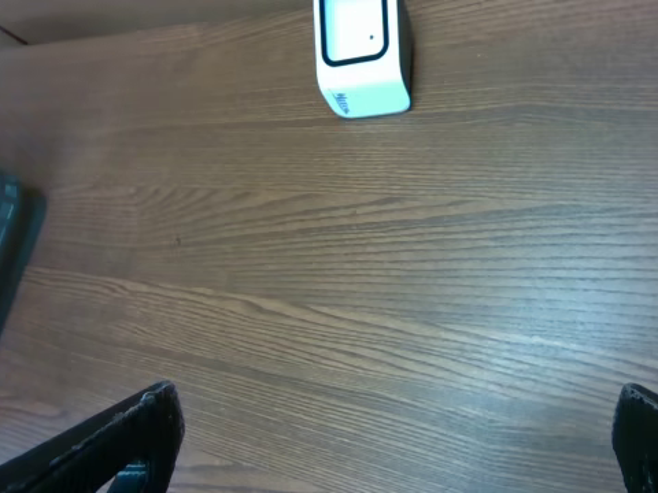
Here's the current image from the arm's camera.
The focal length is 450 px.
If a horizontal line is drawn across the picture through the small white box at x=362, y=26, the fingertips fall below it.
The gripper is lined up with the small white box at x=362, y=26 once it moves 1.4in left and 3.4in up.
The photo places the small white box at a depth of 17.0in.
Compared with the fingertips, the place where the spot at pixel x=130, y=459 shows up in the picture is lower.
